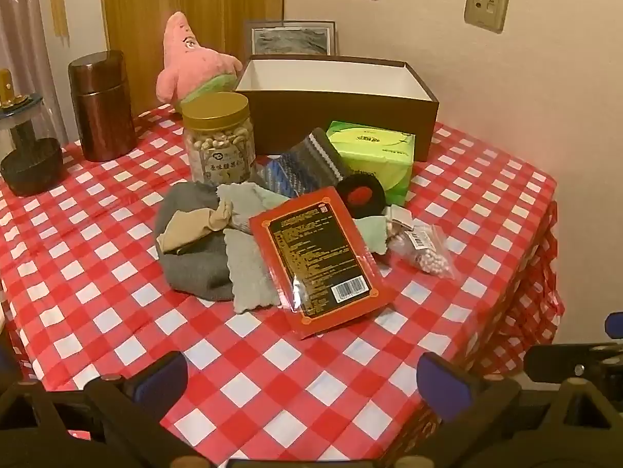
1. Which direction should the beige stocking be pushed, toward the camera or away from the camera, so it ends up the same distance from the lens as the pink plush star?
Away from the camera.
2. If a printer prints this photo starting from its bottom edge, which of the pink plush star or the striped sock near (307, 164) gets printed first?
The striped sock.
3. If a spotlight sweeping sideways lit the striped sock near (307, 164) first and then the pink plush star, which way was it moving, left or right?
Left.
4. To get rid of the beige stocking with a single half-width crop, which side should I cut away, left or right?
Left.
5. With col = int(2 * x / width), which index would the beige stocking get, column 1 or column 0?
Column 0.
